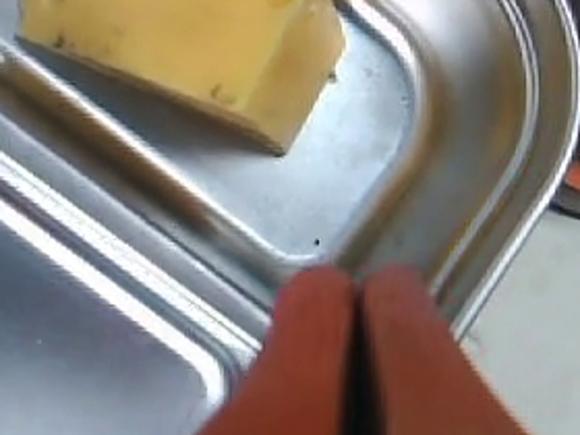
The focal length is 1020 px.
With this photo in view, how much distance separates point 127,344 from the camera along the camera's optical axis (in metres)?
0.235

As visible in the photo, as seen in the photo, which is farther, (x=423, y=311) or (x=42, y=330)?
(x=42, y=330)

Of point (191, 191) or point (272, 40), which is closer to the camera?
point (272, 40)

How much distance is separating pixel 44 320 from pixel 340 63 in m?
0.090

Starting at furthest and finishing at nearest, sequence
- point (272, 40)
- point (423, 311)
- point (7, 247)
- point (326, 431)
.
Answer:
point (7, 247) > point (272, 40) > point (423, 311) > point (326, 431)

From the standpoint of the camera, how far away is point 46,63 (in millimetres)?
234

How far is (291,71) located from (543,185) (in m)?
0.059

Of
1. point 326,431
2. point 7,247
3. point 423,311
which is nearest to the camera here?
point 326,431

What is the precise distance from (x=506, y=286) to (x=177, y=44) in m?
0.105

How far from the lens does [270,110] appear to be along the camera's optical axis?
0.703 feet

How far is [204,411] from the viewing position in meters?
0.239

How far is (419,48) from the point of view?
245 mm

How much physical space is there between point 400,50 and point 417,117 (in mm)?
17

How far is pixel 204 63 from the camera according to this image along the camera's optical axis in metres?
0.209

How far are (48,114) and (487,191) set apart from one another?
0.101 metres

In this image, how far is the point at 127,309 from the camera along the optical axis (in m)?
0.235

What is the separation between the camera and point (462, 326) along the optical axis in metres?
0.192

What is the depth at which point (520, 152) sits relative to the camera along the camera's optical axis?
204 mm

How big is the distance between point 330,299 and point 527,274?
160 mm

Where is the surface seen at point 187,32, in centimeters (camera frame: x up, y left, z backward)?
(3.9, 2.2, -21.1)

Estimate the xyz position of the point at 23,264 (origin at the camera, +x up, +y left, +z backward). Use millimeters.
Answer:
(-10, 58, -231)

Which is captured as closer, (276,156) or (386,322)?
(386,322)

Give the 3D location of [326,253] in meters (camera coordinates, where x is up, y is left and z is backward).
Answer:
(-0.009, -0.009, -0.248)
